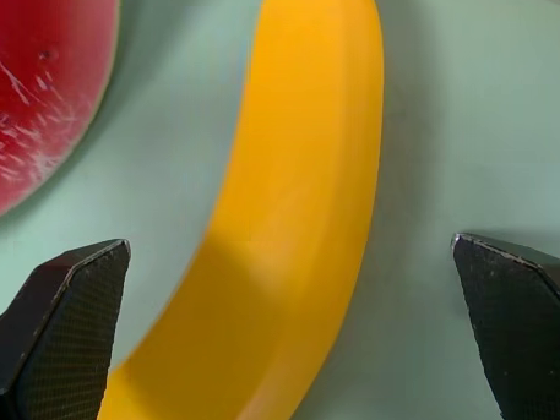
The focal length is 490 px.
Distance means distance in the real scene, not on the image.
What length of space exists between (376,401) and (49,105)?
111mm

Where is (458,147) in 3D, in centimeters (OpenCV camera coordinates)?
(4.1, -1.4, 11.4)

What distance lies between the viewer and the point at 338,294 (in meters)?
0.097

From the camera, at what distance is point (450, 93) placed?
0.383ft

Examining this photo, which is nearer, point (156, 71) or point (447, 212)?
point (447, 212)

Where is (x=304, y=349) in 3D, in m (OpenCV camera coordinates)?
(0.005, 0.027, 0.095)

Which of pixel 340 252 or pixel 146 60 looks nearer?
pixel 340 252

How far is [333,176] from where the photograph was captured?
3.78 inches

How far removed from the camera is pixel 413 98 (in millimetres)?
118

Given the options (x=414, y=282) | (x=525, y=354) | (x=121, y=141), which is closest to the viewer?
(x=525, y=354)

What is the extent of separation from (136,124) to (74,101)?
0.067ft

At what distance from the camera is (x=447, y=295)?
107mm

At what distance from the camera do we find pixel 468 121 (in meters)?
0.114

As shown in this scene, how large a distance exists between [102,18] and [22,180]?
0.051 metres

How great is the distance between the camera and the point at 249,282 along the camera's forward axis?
96 millimetres

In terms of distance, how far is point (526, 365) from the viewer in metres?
0.078

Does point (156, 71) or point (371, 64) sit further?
point (156, 71)

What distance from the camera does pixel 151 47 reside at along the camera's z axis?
5.93 inches

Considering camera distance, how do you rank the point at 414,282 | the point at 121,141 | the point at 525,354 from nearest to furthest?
the point at 525,354, the point at 414,282, the point at 121,141

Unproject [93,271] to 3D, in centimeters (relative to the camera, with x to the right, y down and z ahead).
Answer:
(-3.1, 1.0, 7.8)

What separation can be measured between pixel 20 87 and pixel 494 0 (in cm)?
11.7

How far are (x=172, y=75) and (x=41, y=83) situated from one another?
39mm

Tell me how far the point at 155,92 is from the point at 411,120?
0.254 ft
